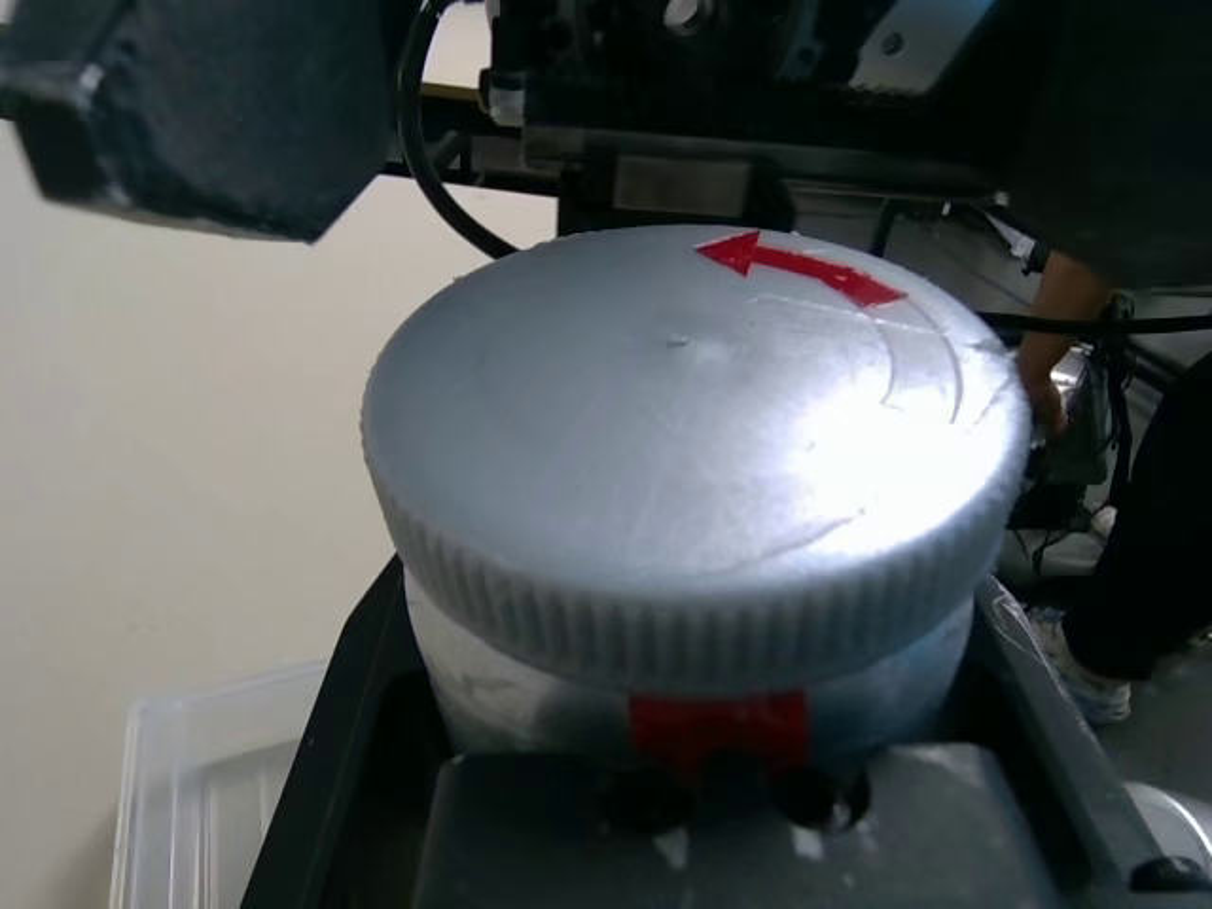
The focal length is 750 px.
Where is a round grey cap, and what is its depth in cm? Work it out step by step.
Position in the image: (678, 459)
Endpoints: (366, 460), (1021, 460)
Size in the image = 1021 − 366 = 655 px
Actual size ≈ 5.8 cm
Depth = focal length × actual size / size in the image = 750 × 5.8 / 655 = 6.6 cm
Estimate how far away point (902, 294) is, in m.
0.08
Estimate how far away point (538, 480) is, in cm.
6.4
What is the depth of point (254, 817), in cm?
20.8
